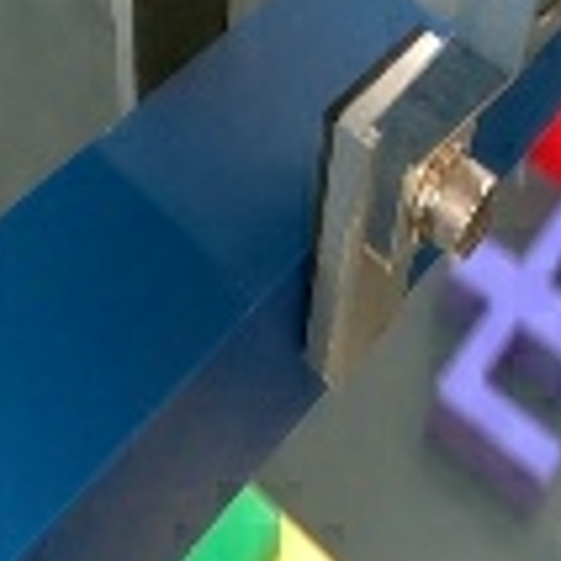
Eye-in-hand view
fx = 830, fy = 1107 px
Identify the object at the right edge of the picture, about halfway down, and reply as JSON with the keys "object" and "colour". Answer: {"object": "block with open gaps in its shape", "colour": "purple"}
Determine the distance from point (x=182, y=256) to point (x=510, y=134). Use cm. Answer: 9.5
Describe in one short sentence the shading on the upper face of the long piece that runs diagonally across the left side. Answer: It is smooth and blue, with a diagonal edge between a darker area and a lighter one.
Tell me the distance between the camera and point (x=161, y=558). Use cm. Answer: 14.5
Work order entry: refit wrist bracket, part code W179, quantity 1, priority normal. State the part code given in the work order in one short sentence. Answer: The part code is W179.
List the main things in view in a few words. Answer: Blue bar, metal bracket with round fastener, purple block, green-and-yellow object, red object
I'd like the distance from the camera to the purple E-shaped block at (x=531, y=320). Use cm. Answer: 48.0
